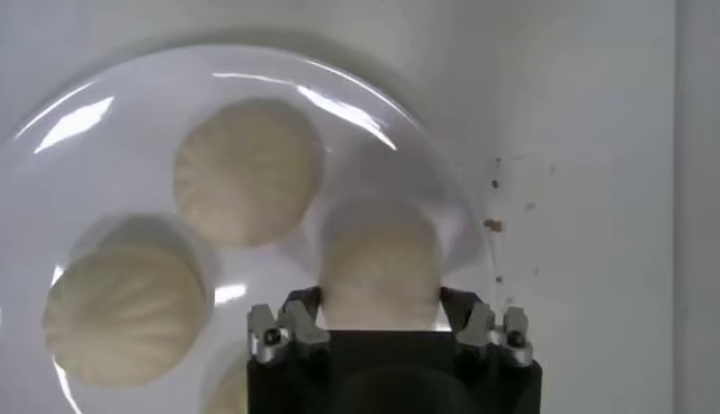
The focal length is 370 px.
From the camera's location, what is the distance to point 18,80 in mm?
214

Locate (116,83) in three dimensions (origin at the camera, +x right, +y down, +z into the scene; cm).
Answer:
(-13.6, -6.8, 20.0)

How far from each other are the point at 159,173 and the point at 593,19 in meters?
0.32

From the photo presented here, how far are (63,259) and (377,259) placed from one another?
0.19 m

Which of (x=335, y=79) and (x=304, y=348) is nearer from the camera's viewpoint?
(x=304, y=348)

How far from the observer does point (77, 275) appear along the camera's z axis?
0.20 meters

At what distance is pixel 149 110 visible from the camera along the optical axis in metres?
0.21

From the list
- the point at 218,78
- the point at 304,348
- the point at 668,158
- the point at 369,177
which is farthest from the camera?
the point at 668,158

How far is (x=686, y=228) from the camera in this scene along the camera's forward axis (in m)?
0.27

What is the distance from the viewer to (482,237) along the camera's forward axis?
249mm

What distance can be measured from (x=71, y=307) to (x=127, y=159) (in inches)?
3.38

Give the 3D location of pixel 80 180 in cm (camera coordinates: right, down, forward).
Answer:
(-16.3, -1.6, 20.9)

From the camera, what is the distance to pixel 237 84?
21.0 centimetres

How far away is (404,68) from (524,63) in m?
0.09

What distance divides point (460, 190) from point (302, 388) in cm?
16.1

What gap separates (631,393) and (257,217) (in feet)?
0.99

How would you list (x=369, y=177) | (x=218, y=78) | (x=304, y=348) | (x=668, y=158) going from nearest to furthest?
1. (x=304, y=348)
2. (x=218, y=78)
3. (x=369, y=177)
4. (x=668, y=158)

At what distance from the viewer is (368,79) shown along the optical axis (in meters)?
0.24

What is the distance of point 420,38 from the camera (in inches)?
9.74

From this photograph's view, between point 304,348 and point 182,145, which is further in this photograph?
point 182,145

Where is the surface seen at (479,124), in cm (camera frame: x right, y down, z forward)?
(8.0, -5.8, 25.4)

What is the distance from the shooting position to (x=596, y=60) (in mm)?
265

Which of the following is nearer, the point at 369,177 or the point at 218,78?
the point at 218,78
